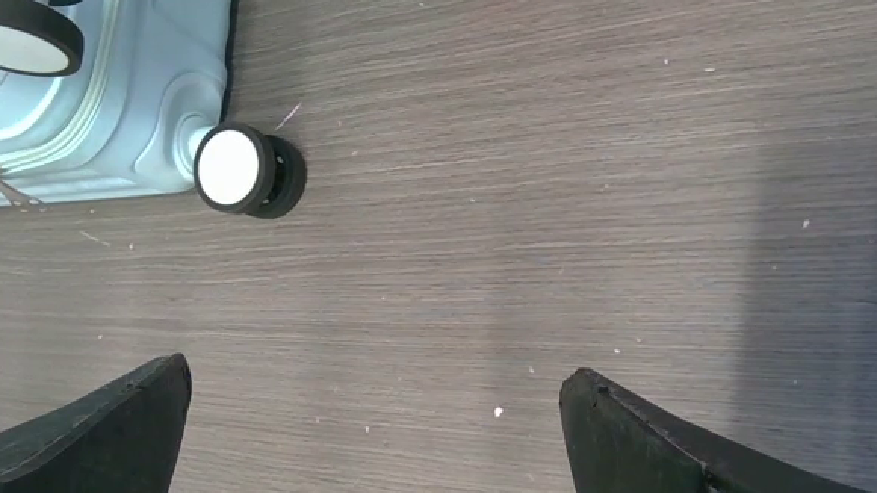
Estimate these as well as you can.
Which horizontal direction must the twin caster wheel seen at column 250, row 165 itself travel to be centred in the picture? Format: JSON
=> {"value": "right"}
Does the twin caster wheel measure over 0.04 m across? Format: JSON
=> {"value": true}
